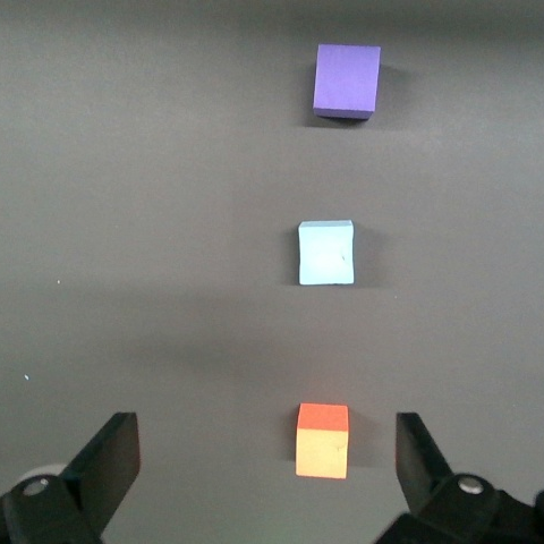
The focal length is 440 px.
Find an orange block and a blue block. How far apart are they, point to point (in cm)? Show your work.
Orange block: pixel (324, 441), depth ≈ 50.6 cm
Blue block: pixel (326, 251), depth ≈ 46.4 cm
Difference in the image plane ≈ 21.8 cm
Depth difference = 50.6 - 46.4 = 4.2 cm
Straight-line distance = sqrt(difference in the image plane^2 + depth difference^2) = sqrt(21.8^2 + 4.2^2) = 22.2 cm
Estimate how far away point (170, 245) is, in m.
0.540
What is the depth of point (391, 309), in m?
0.527
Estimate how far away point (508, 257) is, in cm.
50.0
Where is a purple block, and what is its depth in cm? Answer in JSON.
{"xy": [348, 81], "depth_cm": 42.3}
